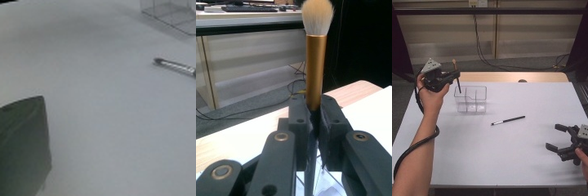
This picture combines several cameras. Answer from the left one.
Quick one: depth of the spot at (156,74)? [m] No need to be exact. 0.31 m
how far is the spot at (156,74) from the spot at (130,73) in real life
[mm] 28 mm
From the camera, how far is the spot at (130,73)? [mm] 321 mm
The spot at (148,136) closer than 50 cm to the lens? yes
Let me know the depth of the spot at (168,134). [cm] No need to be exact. 23 cm
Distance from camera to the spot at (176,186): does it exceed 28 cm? no
